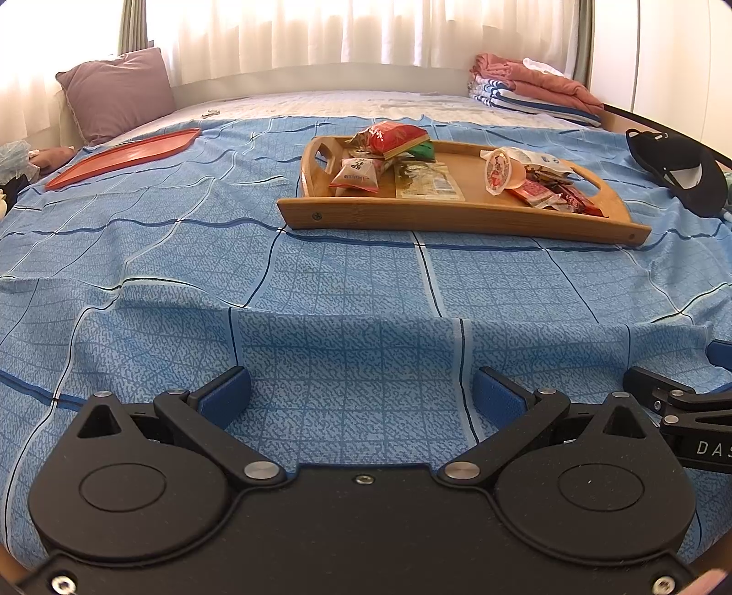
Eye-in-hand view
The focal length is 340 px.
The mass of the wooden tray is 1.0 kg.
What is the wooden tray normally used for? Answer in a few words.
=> Carrying or serving food
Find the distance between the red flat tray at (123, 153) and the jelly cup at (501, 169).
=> 79 centimetres
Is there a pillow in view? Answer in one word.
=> Yes
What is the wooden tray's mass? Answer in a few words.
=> 1.0 kg
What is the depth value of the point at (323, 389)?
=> 15 centimetres
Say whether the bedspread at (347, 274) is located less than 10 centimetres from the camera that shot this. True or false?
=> False
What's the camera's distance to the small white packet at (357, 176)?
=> 31 centimetres
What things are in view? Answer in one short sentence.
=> There is a wooden tray of snack packets, a red-orange tray, a pillow, folded bedding, a black cap, curtains and a blue cloth.
